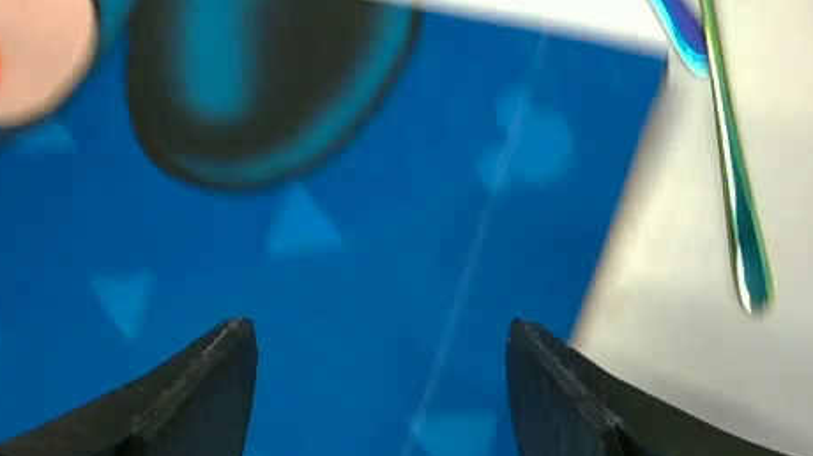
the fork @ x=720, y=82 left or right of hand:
right
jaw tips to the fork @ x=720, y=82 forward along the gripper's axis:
5 inches
